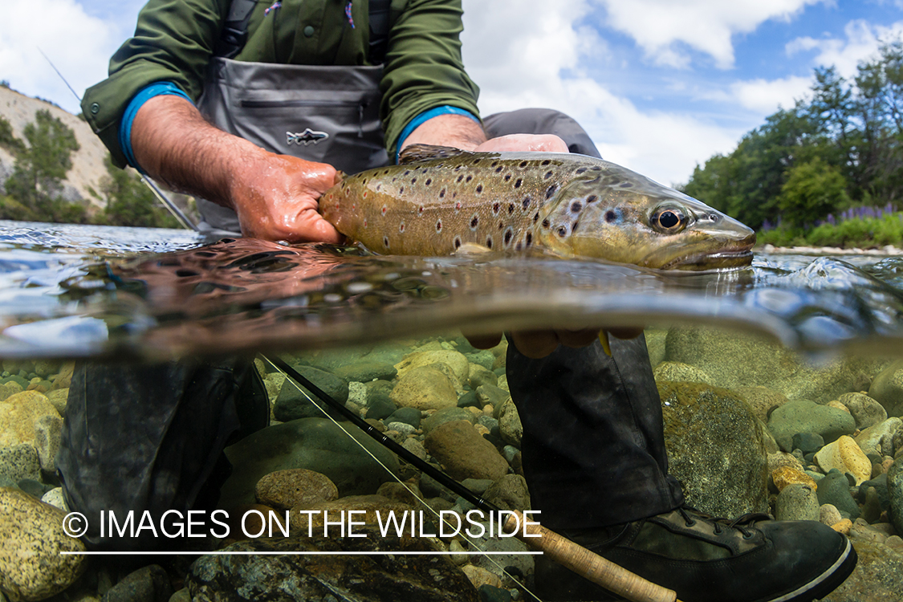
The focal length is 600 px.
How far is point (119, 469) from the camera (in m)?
0.411
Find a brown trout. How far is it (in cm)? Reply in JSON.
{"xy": [533, 209], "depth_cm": 49.4}
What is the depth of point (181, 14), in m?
0.897
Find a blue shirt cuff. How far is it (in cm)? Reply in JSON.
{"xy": [134, 111], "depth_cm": 84.5}
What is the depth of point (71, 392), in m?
0.404
